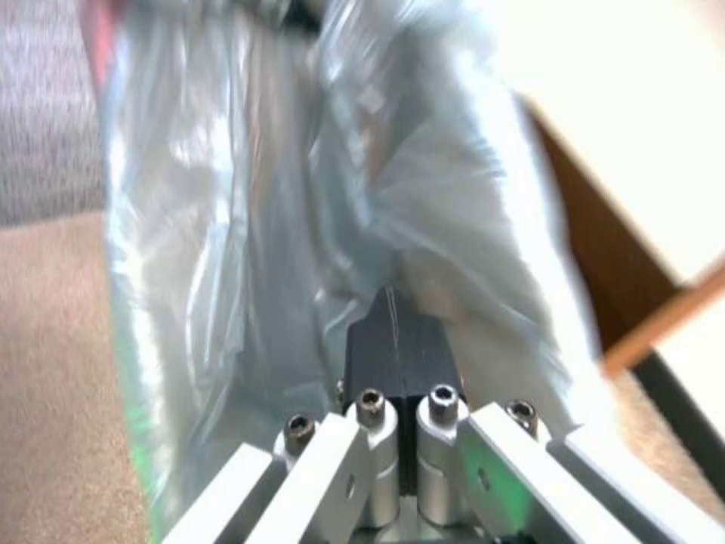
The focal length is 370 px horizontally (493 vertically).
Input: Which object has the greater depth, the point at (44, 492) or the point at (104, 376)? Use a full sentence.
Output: Of the pair the point at (44, 492) and the point at (104, 376), the one farther out is the point at (104, 376).
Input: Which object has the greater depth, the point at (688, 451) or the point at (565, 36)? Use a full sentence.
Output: Of the pair the point at (688, 451) and the point at (565, 36), the one farther out is the point at (688, 451).
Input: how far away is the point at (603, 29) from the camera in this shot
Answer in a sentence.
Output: The distance from the camera to the point at (603, 29) comes out to 28.7 cm.
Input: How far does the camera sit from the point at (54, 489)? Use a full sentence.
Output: The camera is separated from the point at (54, 489) by 31.6 cm.
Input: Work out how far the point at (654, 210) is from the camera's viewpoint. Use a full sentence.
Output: The point at (654, 210) lies at roughly 28.2 cm from the camera.
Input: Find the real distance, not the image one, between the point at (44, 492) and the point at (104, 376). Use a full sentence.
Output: The point at (44, 492) and the point at (104, 376) are 8.7 cm apart.
